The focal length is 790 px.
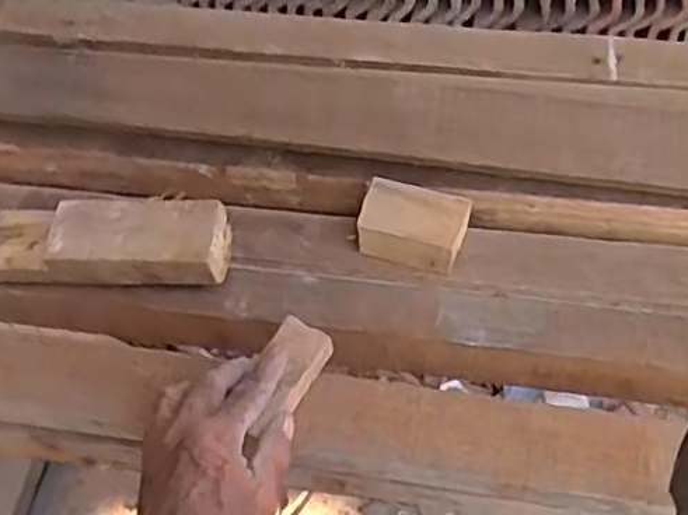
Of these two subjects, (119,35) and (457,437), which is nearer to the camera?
(457,437)

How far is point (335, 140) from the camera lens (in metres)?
0.649

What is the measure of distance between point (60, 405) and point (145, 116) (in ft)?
0.801

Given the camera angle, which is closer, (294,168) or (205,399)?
(205,399)

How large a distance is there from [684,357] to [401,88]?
0.966 ft

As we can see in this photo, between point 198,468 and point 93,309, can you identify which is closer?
point 198,468

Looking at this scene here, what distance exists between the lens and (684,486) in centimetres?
42.7

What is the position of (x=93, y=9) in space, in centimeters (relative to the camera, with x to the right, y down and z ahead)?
(-25.4, -25.2, 79.5)

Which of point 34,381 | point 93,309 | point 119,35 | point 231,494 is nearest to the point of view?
point 231,494

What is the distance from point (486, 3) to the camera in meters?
1.505

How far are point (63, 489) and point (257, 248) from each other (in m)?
0.880

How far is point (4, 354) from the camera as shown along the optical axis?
59.0 centimetres

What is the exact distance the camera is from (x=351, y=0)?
1.533 metres

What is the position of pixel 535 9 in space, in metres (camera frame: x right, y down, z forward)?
(0.356, -0.462, 1.482)

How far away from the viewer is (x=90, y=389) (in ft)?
1.848

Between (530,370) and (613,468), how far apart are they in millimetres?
105

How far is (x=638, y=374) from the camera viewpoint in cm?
58.6

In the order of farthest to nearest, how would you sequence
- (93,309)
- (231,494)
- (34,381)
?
1. (93,309)
2. (34,381)
3. (231,494)

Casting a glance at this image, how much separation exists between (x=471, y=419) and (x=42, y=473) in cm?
101.3

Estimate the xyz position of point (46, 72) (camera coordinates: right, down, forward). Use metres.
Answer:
(-0.250, -0.156, 0.661)

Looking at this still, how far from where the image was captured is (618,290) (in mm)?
648

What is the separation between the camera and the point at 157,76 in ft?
2.191

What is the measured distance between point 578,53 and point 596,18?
0.826 m
